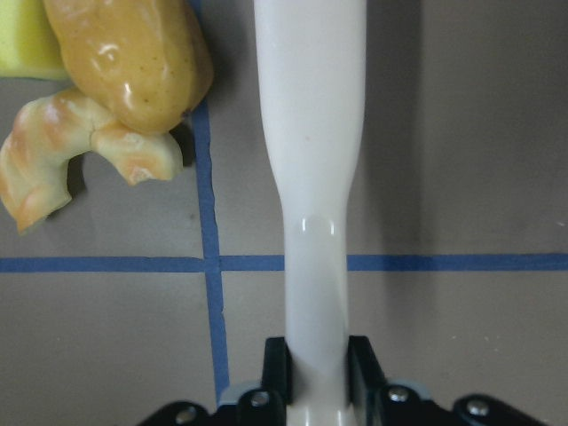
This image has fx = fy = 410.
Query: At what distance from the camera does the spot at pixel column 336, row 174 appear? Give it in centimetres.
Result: 14.4 cm
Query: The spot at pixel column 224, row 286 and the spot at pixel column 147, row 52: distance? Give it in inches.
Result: 5.4 in
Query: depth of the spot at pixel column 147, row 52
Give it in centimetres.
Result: 17.1 cm
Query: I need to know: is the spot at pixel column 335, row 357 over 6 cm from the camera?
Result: yep
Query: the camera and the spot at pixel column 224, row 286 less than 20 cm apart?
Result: nope
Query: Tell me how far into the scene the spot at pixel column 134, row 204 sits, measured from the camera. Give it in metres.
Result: 0.243 m
